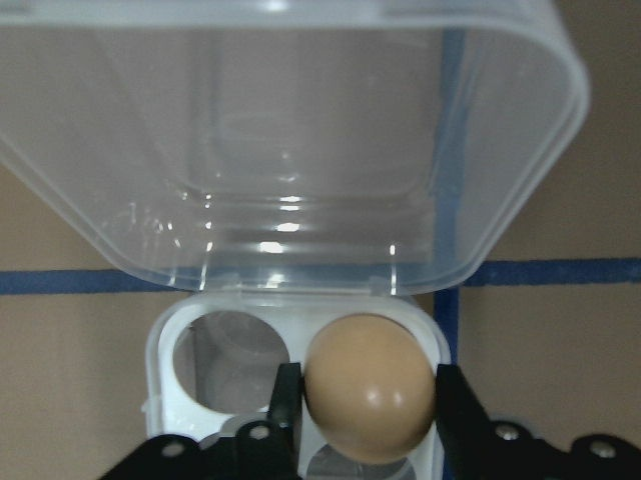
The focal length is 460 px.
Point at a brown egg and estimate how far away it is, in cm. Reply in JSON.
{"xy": [368, 370], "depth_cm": 13.3}
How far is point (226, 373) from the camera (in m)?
0.17
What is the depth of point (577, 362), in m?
0.19
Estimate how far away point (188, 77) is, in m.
0.17
